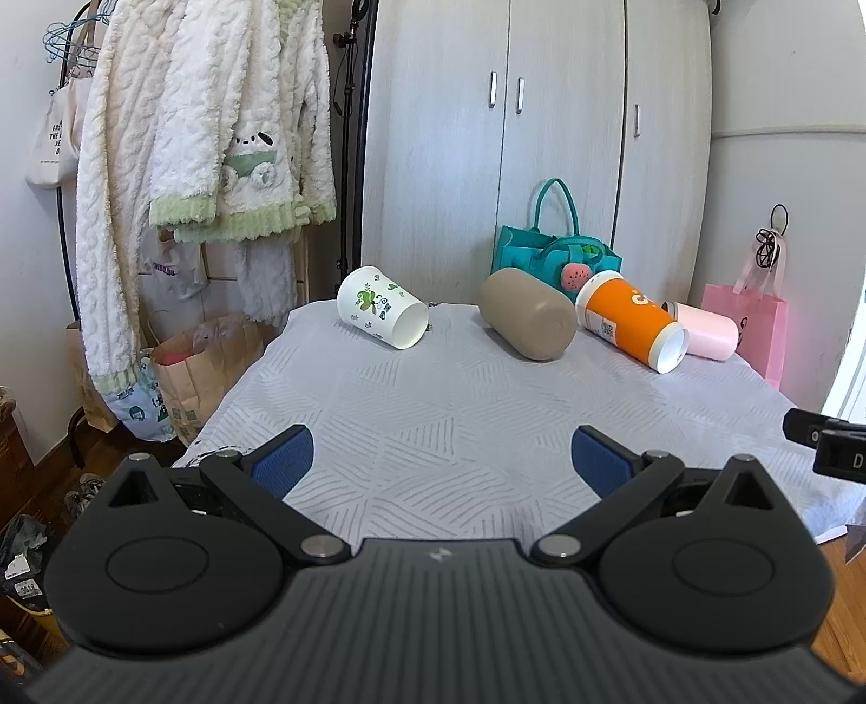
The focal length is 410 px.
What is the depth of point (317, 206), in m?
0.864
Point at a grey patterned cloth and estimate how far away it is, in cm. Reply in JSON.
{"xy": [433, 412], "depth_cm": 30.3}
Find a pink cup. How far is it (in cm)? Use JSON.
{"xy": [706, 329], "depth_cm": 42.5}
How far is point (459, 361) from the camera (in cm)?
38.6
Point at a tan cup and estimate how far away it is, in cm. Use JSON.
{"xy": [528, 314], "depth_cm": 37.4}
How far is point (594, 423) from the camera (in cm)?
30.0
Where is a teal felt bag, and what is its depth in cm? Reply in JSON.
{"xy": [552, 255], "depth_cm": 84.4}
